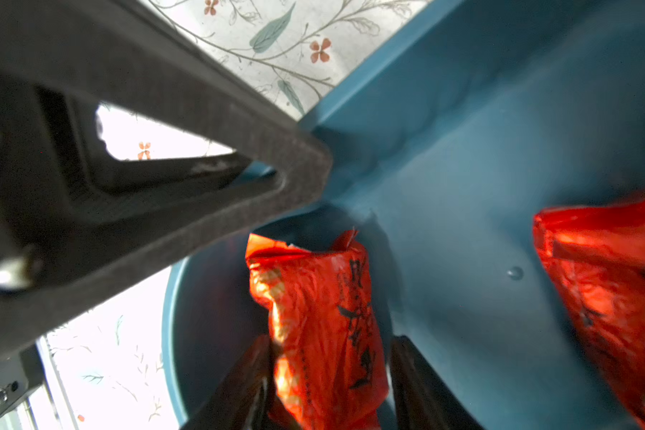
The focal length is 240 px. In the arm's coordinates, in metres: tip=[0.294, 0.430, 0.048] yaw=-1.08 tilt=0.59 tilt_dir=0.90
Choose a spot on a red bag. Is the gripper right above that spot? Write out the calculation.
Red bag: pixel (311, 288)
Where the gripper would land: (335, 348)
Gap right in the image ≈ -0.006 m
Gap up in the image ≈ 0.023 m
Image right, in the arm's axes = (cos(yaw), sin(yaw)) = (cos(-1.08), sin(-1.08)) = (0.471, -0.882)
Image up, in the arm's axes = (-sin(yaw), cos(yaw)) = (0.882, 0.471)
Move = gap right * image right + gap up * image up = -0.006 * (0.471, -0.882) + 0.023 * (0.882, 0.471) = (0.017, 0.016) m
Goal = tip + move = (0.294, 0.430) + (0.017, 0.016) = (0.311, 0.446) m
Length of the move = sqrt(0.017^2 + 0.016^2) = 0.023 m
Lined up (within 0.02 m)? 0.023 >= 0.02, so no
